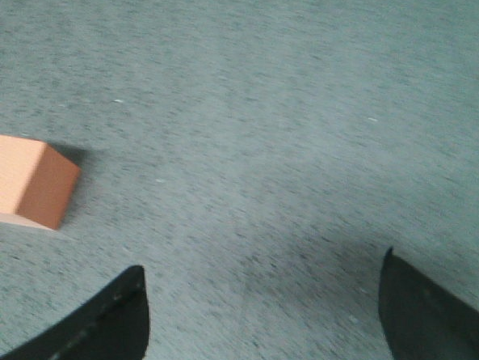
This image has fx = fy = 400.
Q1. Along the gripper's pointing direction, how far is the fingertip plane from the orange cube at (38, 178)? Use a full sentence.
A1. The axial distance from the jaws to the orange cube at (38, 178) is 190mm.

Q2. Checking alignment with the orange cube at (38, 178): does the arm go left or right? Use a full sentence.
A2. To grasp the orange cube at (38, 178), the jaws have to slide left.

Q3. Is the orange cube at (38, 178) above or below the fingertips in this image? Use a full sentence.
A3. The orange cube at (38, 178) appears above the fingertips in the image.

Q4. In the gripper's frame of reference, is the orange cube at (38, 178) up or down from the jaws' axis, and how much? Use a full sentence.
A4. The up/down offset of the orange cube at (38, 178) from the tool axis, in gripper coordinates, is 36mm down.

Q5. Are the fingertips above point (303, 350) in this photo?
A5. Yes.

